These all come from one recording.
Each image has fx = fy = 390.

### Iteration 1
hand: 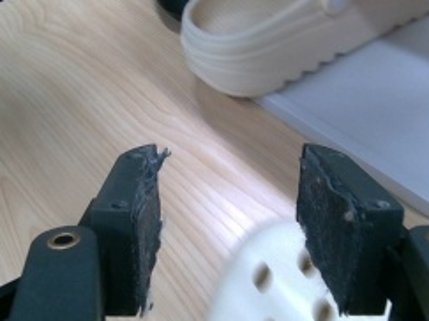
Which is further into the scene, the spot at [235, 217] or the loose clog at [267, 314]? the spot at [235, 217]
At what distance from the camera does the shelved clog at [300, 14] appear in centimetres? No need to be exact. approx. 25 cm
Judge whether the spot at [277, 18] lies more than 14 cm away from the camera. yes

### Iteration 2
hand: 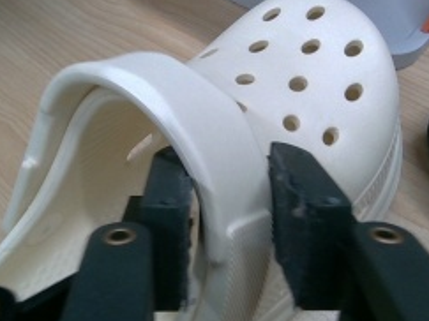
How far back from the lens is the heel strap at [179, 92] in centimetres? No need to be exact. approx. 9 cm
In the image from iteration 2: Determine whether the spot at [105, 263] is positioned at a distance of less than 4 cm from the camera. no
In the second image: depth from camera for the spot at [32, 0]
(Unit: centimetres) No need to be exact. approx. 30 cm
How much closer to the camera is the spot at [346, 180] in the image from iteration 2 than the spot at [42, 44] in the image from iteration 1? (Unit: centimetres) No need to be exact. 26 cm
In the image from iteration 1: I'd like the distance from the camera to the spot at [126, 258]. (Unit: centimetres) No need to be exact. approx. 7 cm
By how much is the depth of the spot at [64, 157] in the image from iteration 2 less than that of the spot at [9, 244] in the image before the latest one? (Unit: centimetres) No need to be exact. 11 cm
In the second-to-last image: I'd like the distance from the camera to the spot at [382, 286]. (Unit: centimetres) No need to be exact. approx. 8 cm
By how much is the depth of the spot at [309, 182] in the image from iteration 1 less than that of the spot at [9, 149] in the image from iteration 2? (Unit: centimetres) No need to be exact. 13 cm
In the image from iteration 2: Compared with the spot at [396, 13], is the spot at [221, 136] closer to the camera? yes
